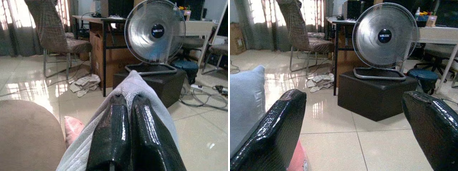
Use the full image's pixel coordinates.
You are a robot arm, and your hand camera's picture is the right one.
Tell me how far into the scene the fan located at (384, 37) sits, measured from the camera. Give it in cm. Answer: 95.4 cm.
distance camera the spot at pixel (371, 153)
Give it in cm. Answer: Maybe 87.1 cm.
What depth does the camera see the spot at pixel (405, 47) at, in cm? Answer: That's 99.8 cm.
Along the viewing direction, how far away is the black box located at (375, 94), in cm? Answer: Depth: 99.1 cm.
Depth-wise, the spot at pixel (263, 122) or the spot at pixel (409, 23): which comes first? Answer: Pretty sure it's the spot at pixel (263, 122).
